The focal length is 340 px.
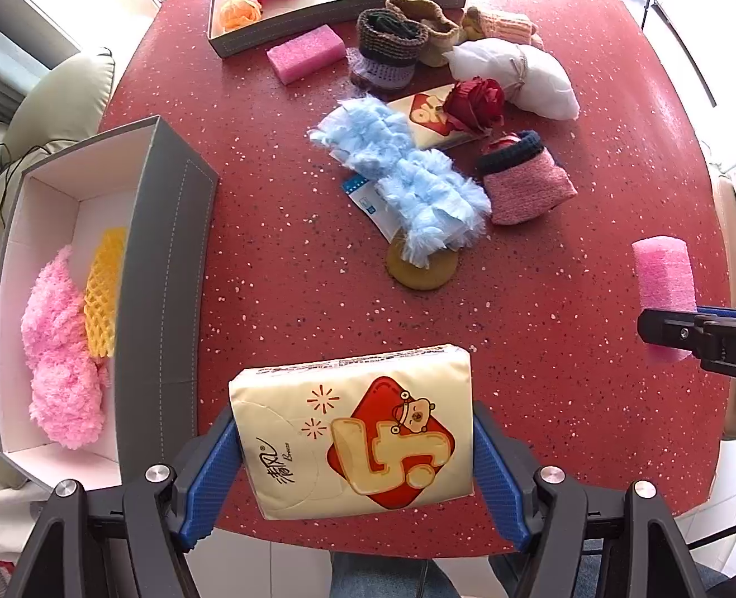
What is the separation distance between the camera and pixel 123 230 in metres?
0.244

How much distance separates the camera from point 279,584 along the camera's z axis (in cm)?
72.5

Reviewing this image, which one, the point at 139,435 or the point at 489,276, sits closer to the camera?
the point at 139,435

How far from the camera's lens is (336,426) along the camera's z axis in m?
0.095

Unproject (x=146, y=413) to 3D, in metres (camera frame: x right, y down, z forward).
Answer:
(-0.143, 0.073, 0.180)

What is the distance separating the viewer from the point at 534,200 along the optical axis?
220 mm

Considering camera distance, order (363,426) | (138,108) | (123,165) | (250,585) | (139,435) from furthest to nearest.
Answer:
(250,585) → (138,108) → (123,165) → (139,435) → (363,426)

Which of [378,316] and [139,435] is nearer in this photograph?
[139,435]

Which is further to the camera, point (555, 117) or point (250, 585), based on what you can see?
point (250, 585)

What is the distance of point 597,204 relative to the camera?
0.806 ft

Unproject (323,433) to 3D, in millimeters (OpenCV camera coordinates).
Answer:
(-13, 39, 95)

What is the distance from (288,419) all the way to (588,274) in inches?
10.03

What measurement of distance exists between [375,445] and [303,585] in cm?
101.1

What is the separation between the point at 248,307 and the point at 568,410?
0.865 ft

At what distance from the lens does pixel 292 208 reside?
26.3 cm

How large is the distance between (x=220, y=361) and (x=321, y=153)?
0.190 m

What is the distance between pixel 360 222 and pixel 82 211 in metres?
0.320

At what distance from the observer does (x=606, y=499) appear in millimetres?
64

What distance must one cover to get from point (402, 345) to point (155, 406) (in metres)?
0.179

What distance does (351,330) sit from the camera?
0.249 meters

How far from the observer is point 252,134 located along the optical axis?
276mm

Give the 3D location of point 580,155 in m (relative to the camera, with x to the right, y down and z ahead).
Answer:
(0.194, -0.132, 0.252)

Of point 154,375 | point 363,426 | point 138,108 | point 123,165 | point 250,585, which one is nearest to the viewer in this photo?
point 363,426
